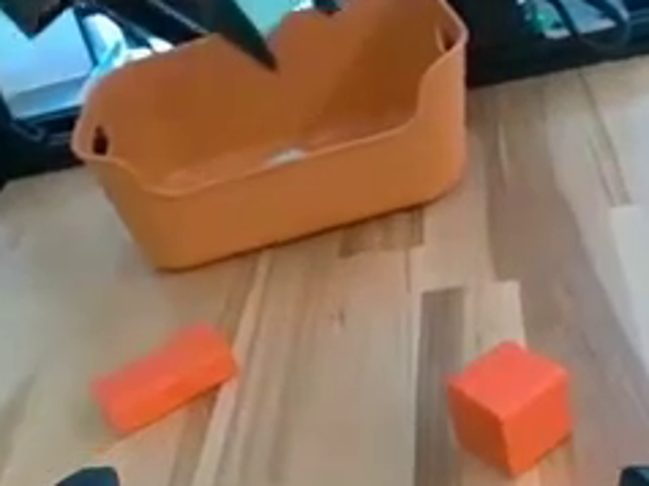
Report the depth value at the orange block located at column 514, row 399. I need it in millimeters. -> 295 mm or so.
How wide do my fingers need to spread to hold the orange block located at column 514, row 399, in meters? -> Just about 0.044 m.
